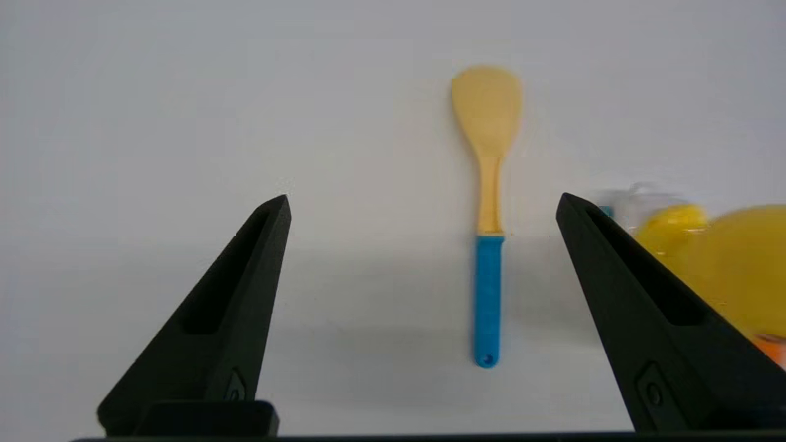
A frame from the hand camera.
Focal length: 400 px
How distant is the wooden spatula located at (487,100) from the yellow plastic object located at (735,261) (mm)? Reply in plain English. That's roughly 144 millimeters.
